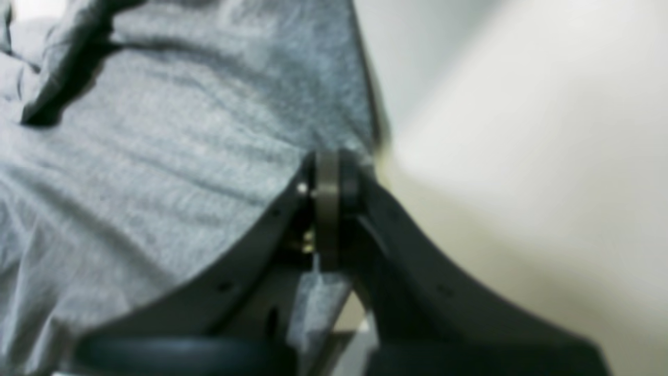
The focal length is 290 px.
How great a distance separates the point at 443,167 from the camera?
9.7 centimetres

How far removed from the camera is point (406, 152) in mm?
101

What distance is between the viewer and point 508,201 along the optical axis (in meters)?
0.09

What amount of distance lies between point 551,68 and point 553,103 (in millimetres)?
11

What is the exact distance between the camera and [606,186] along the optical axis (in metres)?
0.08

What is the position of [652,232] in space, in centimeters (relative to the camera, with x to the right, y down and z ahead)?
(8.9, 1.2, 7.9)

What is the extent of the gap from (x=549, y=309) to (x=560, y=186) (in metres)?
0.04

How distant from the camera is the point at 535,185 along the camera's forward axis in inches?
3.47

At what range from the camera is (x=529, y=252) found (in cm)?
9.0

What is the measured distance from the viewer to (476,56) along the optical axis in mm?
92

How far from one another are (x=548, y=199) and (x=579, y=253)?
0.060ft

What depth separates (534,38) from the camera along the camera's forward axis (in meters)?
0.09

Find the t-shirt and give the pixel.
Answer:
(172, 172)

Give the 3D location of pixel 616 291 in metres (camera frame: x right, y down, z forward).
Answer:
(0.083, 0.030, 0.082)
